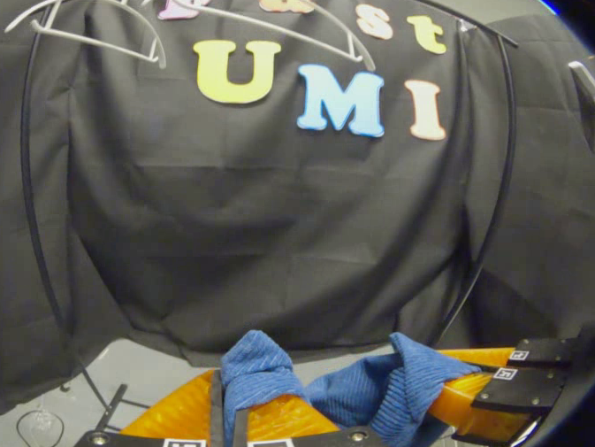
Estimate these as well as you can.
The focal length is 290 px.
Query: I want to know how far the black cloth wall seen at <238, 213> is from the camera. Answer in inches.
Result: Approx. 36.1 in
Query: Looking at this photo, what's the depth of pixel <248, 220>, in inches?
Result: Approx. 36.8 in
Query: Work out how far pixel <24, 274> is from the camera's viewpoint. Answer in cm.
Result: Approx. 57.9 cm
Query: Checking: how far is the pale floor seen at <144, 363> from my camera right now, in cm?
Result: Approx. 95.1 cm
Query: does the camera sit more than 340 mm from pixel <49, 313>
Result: Yes
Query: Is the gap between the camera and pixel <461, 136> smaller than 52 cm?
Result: No
